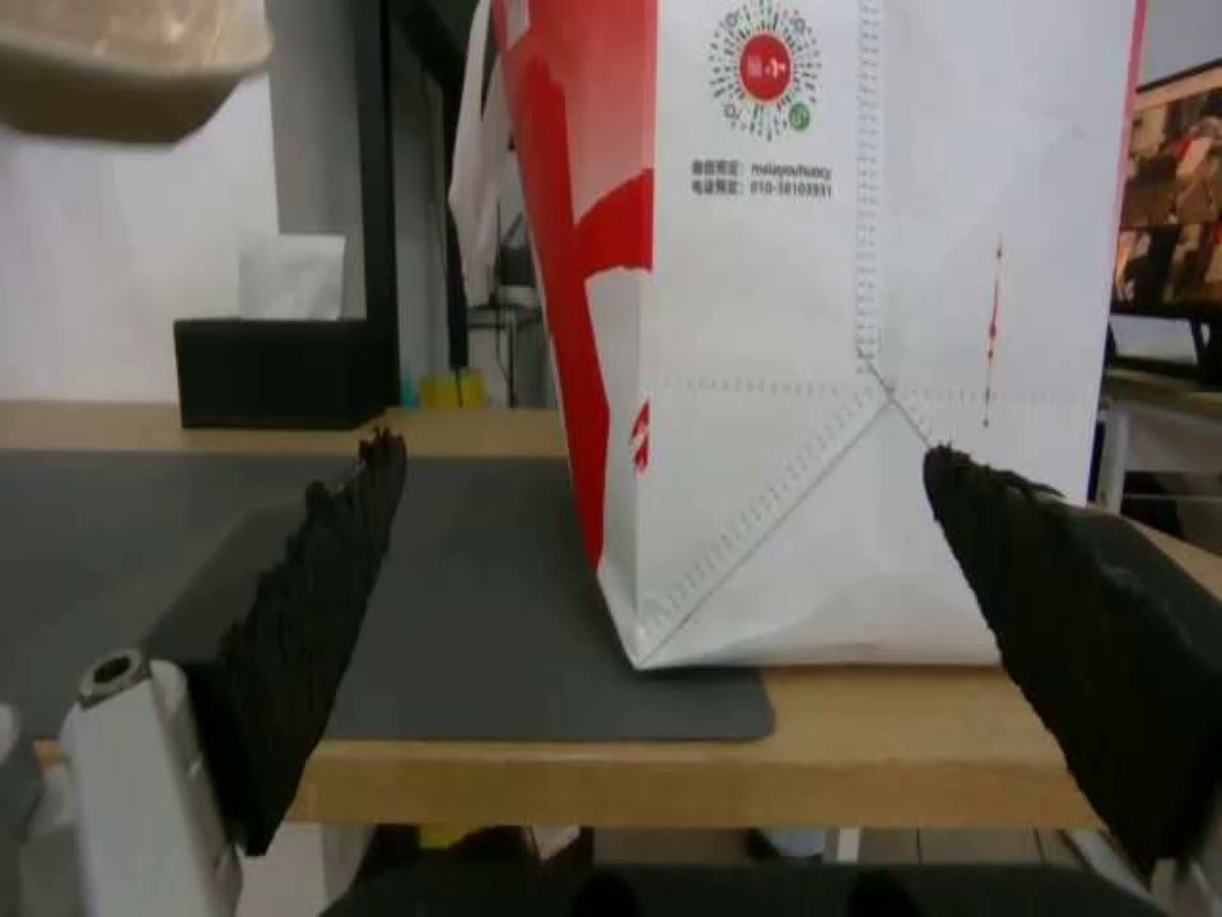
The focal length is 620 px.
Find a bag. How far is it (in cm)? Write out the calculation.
Location: (839, 319)
Opposite edges: (550, 334), (1105, 334)
Apparent span = 1105 - 550 = 555 px
True span ≈ 24.8 cm
Distance from the camera = focal length × true span / apparent span = 620 × 24.8 / 555 = 27.7 cm
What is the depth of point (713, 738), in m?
0.248
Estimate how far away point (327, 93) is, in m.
0.915
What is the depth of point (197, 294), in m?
0.840
